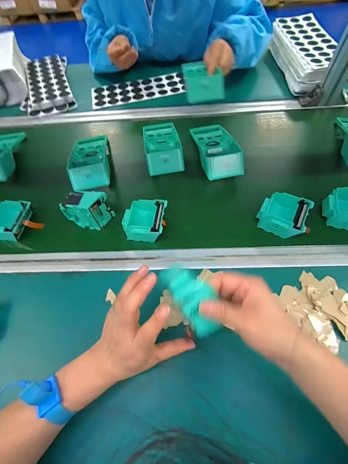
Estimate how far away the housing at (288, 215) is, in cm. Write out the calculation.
Opposite edges: (257, 212), (307, 228)
True size ≈ 9.7 cm
Apparent size = √((307 − 257)² + (228 − 212)²) = 52 px
Focal length ≈ 230 px
Distance from the camera = focal length × true size ÷ apparent size = 230 × 9.7 ÷ 52 = 42.9 cm
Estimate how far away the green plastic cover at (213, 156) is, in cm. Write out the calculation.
Opposite edges: (210, 125), (228, 177)
True size ≈ 12.7 cm
Apparent size = √((228 − 210)² + (177 − 125)²) = 55 px
Distance from the camera = focal length × true size ÷ apparent size = 230 × 12.7 ÷ 55 = 53.1 cm
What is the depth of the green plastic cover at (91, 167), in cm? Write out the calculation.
Opposite edges: (89, 138), (89, 190)
True size ≈ 12.0 cm
Apparent size = 190 − 138 = 52 px
Distance from the camera = focal length × true size ÷ apparent size = 230 × 12.0 ÷ 52 = 53.1 cm
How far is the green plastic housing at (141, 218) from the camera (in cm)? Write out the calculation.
Opposite edges: (122, 220), (163, 220)
True size ≈ 8.0 cm
Apparent size = 163 − 122 = 41 px
Distance from the camera = focal length × true size ÷ apparent size = 230 × 8.0 ÷ 41 = 44.9 cm
